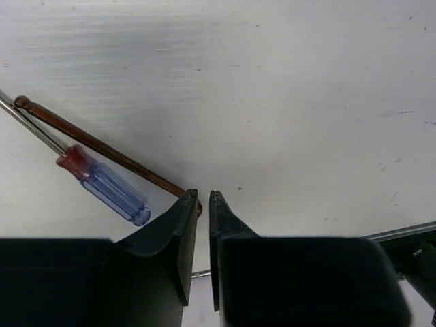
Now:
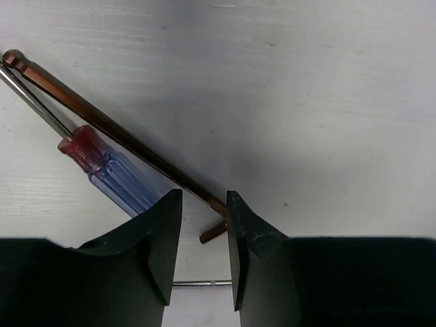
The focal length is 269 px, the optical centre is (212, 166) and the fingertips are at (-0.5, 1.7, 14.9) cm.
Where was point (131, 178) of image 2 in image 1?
[114, 181]
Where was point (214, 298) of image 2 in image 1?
[201, 292]
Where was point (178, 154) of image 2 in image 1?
[147, 157]
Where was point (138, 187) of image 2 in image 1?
[120, 187]
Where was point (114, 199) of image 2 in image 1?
[102, 198]
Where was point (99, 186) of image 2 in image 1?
[90, 189]
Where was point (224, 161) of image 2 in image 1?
[183, 157]
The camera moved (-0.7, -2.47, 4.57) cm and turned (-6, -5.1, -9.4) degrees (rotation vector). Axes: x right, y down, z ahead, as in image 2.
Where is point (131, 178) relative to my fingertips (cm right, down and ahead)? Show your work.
Match in image 1: (114, 181)
Lens distortion: small
With the camera's turn undone = (114, 181) rotated by (6, 5.1, 9.4) degrees = (141, 139)
Disparity in y = 139 - 178 = -39 px
Pixels from centre = 139 - 166 = -27 px
Depth = (focal length * move down - pixels from centre * move ahead) / disparity = (269 * (-2.47) - (-27) * 4.57) / (-39) = (-664.43 - (-123.39)) / (-39) = -541.04 / (-39) = 13.9 cm
Right of the camera = (x - centre x) * depth / focal length = (131 - 212) * 13.9 / 269 = -4.2 cm
Down from the camera = (y - centre y) * depth / focal length = (178 - 166) * 13.9 / 269 = 0.6 cm
From the fingertips = (right, down, depth) - fingertips = (-4.2, 0.6, 13.9) - (-0.5, 1.7, 14.9) = (-3.7, -1.1, -1.0) cm
Would closing now pinch that exact spot? maybe
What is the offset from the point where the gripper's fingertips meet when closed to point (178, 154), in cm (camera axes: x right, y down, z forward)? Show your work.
Match in image 1: (147, 157)
Lens distortion: small
With the camera's turn undone = (147, 157) rotated by (6, 5.1, 9.4) degrees = (176, 121)
Disparity in y = 121 - 154 = -33 px
Pixels from centre = 121 - 166 = -45 px
Depth = (focal length * move down - pixels from centre * move ahead) / disparity = (269 * (-2.47) - (-45) * 4.57) / (-33) = (-664.43 - (-205.65)) / (-33) = -458.78 / (-33) = 13.9 cm
Right of the camera = (x - centre x) * depth / focal length = (178 - 212) * 13.9 / 269 = -1.8 cm
Down from the camera = (y - centre y) * depth / focal length = (154 - 166) * 13.9 / 269 = -0.6 cm
From the fingertips = (right, down, depth) - fingertips = (-1.8, -0.6, 13.9) - (-0.5, 1.7, 14.9) = (-1.3, -2.3, -1.0) cm
Would closing now pinch that exact spot? no
